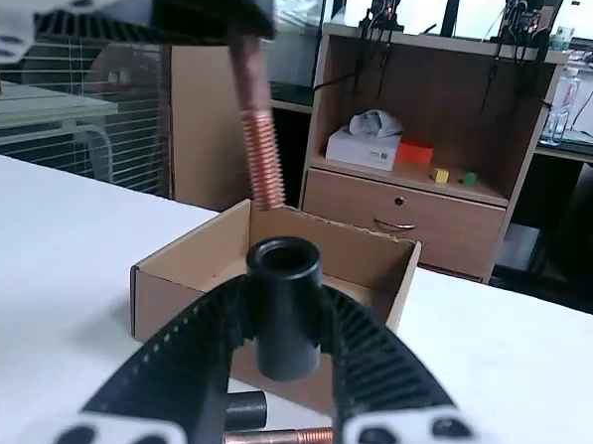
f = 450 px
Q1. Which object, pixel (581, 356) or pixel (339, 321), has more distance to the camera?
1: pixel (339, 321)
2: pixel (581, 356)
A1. 2: pixel (581, 356)

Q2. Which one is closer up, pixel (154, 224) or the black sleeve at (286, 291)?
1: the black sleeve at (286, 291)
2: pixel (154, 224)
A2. 1: the black sleeve at (286, 291)

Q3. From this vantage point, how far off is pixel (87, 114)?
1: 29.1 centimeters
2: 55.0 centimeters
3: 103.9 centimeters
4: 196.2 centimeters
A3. 3: 103.9 centimeters

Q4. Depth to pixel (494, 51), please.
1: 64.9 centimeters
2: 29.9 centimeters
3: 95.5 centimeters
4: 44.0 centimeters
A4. 3: 95.5 centimeters

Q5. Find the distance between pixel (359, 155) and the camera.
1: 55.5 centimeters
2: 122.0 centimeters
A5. 2: 122.0 centimeters

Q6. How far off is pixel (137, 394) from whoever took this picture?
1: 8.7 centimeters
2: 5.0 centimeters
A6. 1: 8.7 centimeters

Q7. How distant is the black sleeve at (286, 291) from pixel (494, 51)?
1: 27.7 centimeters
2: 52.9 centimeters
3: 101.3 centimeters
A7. 3: 101.3 centimeters

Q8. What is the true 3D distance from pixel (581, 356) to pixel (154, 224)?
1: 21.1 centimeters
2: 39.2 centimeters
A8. 2: 39.2 centimeters

